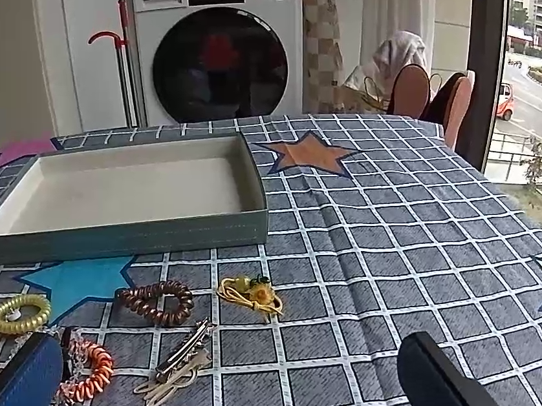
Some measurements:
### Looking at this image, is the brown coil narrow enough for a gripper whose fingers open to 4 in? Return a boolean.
true

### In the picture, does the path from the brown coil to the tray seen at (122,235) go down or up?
up

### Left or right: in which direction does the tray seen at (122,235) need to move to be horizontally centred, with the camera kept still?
right

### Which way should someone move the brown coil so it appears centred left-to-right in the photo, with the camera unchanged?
right

